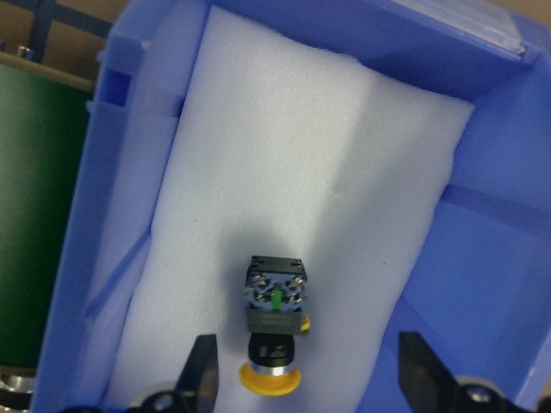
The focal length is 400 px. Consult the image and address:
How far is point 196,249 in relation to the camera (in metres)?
0.248

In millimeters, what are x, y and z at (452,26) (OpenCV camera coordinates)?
(90, -93, 204)

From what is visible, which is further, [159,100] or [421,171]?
[421,171]

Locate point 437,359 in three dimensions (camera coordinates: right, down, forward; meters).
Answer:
(0.052, 0.049, 0.129)

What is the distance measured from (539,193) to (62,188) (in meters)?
0.230

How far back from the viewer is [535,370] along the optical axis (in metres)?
0.170

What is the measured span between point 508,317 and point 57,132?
0.758 ft

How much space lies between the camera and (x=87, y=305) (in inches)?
5.58

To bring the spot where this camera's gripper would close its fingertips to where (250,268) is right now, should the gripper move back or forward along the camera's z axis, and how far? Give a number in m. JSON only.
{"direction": "forward", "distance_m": 0.078}

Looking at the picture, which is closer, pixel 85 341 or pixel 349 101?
pixel 85 341

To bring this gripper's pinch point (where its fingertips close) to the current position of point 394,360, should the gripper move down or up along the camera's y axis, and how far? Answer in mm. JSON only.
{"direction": "down", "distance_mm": 43}

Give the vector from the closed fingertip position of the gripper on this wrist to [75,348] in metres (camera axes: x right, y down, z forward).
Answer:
(-0.084, -0.007, -0.018)

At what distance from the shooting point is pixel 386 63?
0.775 ft

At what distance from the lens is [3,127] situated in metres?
0.185

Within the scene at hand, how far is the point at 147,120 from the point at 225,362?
0.177 metres

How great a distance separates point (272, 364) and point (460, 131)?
185mm

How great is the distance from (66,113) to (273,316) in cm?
15.1

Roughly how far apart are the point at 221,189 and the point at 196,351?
12.1 cm

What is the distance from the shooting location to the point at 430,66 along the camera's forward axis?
231mm

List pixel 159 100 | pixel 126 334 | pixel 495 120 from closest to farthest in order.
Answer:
pixel 159 100 → pixel 495 120 → pixel 126 334

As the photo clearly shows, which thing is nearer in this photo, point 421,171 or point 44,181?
point 44,181

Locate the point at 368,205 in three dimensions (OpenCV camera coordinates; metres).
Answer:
(0.059, -0.002, 0.256)

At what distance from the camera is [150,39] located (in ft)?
0.414

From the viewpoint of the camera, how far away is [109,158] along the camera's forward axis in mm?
130

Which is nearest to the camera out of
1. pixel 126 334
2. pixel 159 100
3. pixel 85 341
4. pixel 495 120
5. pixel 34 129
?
pixel 85 341

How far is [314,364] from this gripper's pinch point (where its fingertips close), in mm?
126

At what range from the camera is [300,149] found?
243 mm
